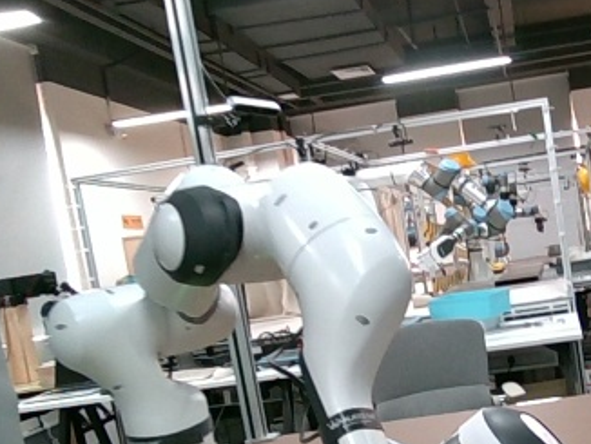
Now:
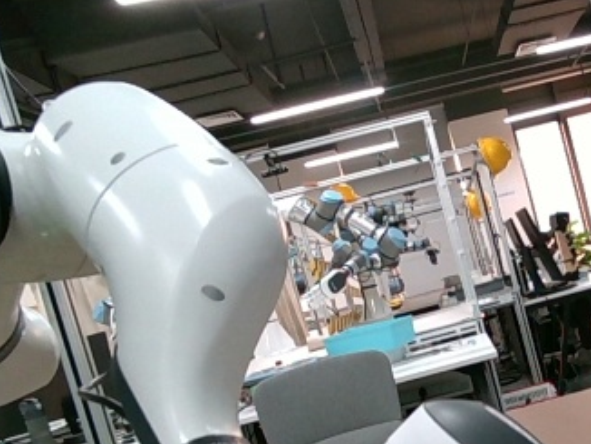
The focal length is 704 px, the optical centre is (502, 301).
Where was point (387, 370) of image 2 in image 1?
[480, 339]
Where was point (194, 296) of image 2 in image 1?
[351, 321]
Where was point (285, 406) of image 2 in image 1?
[389, 357]
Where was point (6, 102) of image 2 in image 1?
[199, 92]
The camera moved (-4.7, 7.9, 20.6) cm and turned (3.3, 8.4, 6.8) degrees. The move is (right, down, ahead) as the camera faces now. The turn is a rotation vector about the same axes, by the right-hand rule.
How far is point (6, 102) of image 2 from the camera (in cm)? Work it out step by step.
Match in image 1: (199, 92)
Lens distortion: too large to triangulate
Depth by eye ≈ 128.8 cm
